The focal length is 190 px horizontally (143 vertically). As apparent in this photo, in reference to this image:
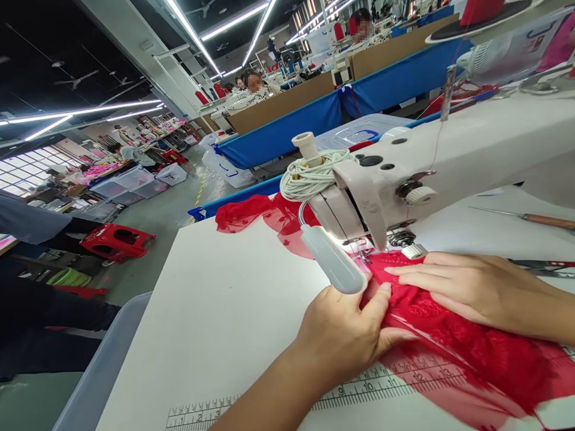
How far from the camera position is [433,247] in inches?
10.97

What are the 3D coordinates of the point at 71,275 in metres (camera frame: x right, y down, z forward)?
(-2.416, 0.893, 2.131)

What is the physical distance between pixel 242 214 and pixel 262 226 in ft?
0.309

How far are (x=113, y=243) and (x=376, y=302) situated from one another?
2.541 metres

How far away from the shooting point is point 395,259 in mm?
278

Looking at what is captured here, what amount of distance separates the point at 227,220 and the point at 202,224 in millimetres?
108

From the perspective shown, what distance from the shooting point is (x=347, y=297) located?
0.223 metres

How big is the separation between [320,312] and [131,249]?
2.484 meters

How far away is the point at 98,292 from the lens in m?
1.963

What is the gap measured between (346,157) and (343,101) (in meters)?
1.700

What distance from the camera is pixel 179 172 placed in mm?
3625

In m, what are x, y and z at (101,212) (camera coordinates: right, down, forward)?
(-3.833, -0.090, 3.906)

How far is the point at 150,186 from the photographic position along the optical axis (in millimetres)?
3518

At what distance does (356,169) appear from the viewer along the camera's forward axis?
0.139 m

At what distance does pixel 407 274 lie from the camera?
0.760 feet

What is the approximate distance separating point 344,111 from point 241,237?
1673 mm

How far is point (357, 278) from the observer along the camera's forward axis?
0.466ft

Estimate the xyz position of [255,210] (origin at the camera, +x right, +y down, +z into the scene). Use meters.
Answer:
(-0.086, -0.017, 0.511)
